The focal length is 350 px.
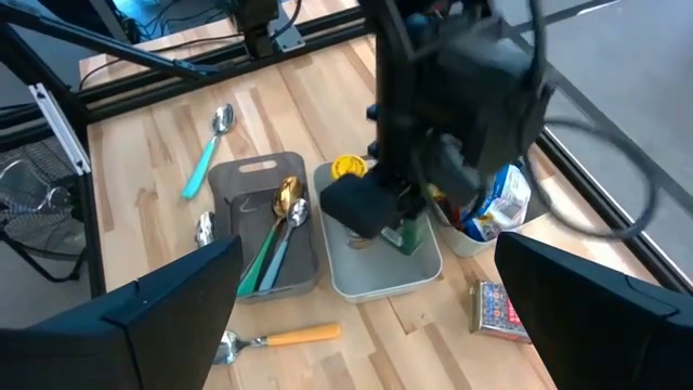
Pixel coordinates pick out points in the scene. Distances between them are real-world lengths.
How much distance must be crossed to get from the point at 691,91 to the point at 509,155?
2.307 metres

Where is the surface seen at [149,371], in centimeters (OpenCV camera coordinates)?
(-3.5, 3.3, 6.4)

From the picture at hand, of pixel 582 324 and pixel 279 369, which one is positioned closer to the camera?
pixel 582 324

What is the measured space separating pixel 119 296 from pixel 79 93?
77.6 cm

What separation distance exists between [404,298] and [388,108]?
304mm

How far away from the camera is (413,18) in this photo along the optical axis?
0.224 metres

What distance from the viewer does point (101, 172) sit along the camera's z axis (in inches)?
23.56

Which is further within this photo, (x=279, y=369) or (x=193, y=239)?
(x=193, y=239)

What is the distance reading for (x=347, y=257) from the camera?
517 millimetres

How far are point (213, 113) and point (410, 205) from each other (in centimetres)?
47.3

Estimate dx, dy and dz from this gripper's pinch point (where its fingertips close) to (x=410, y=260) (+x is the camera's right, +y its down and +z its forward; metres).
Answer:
(0.086, 0.081, 0.404)

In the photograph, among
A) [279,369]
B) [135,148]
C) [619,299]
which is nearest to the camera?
[619,299]

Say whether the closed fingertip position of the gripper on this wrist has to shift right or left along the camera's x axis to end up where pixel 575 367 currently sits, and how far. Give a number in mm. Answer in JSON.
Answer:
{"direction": "right", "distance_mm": 41}

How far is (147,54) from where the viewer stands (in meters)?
0.599

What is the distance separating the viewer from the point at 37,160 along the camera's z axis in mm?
1032

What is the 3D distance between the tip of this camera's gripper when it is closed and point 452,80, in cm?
15.2

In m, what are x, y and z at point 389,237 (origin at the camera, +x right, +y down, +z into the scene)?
(0.064, 0.066, 0.506)

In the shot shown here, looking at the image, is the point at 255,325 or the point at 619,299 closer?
the point at 619,299

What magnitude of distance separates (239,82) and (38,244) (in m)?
1.052

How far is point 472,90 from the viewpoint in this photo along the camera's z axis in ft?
0.690

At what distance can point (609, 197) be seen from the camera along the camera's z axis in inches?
21.60

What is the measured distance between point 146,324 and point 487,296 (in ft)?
1.489

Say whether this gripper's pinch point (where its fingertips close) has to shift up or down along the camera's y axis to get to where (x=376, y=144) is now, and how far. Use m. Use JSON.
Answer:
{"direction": "up", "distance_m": 0.063}

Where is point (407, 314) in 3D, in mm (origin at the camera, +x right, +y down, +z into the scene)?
(86, 167, 479)

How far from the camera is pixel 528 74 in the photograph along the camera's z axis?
193mm

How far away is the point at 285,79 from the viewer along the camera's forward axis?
2.290 feet

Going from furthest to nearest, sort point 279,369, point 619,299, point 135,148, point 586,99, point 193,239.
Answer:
point 586,99
point 135,148
point 193,239
point 279,369
point 619,299
